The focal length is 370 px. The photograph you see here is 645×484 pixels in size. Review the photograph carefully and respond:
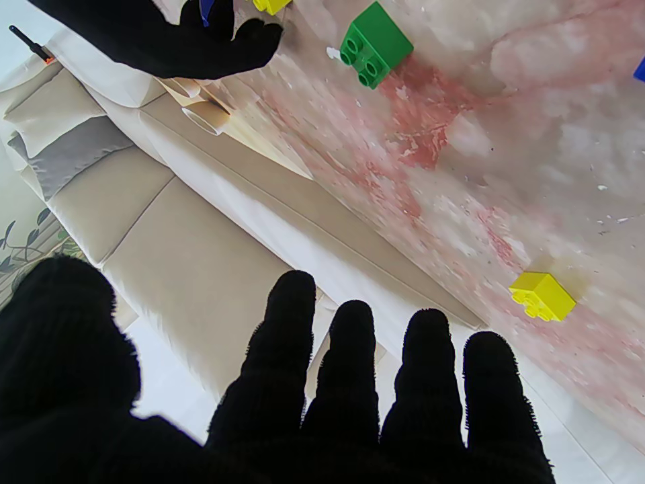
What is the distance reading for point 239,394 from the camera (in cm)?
10.0

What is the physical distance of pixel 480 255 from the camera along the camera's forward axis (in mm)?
331

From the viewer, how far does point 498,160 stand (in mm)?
216

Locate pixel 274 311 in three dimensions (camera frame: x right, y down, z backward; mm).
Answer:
(-16, 24, -124)

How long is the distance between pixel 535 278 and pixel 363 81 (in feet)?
0.622

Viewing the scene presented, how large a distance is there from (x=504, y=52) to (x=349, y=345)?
14.0 centimetres

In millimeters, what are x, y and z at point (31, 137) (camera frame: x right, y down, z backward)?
(-604, -216, -752)

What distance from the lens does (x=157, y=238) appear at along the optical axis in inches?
26.20

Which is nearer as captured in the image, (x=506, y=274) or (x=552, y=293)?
(x=552, y=293)

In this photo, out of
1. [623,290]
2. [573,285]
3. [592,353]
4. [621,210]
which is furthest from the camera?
[592,353]

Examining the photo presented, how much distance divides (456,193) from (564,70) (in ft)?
0.457

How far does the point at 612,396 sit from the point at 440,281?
205mm

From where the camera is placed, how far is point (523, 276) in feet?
0.950

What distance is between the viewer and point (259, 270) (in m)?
0.624

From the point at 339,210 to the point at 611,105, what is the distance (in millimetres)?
450

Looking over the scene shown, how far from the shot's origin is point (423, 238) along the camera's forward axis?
1.344 ft

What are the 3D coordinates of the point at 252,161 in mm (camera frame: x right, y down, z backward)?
(-126, -146, -670)

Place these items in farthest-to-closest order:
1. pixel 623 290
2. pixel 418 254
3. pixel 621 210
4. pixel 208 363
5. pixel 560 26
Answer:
pixel 208 363 → pixel 418 254 → pixel 623 290 → pixel 621 210 → pixel 560 26

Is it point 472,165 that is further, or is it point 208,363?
point 208,363

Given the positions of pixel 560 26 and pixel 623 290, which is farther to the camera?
pixel 623 290

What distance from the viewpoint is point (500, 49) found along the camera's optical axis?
16.0cm

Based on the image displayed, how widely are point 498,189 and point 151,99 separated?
0.795 m

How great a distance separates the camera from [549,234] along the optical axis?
0.759ft
